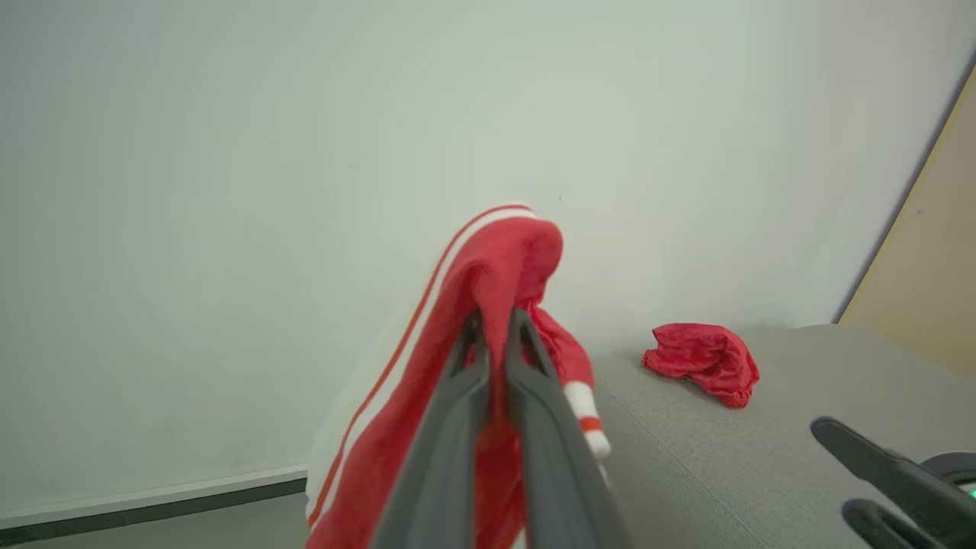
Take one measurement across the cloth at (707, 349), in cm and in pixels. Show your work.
True size: about 9.9 cm
Opposite edges: (693, 381), (719, 326)
Size in the image = sqrt((719 - 693)^2 + (381 - 326)^2) = 61 px
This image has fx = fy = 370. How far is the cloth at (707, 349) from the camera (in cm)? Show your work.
Depth = focal length * true size / size in the image = 370 * 9.9 / 61 = 60.0 cm
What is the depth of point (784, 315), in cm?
124.3
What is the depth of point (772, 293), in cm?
113.9
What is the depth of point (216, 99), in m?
0.422
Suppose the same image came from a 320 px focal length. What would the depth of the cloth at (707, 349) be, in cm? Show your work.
Depth = focal length * true size / size in the image = 320 * 9.9 / 61 = 51.9 cm
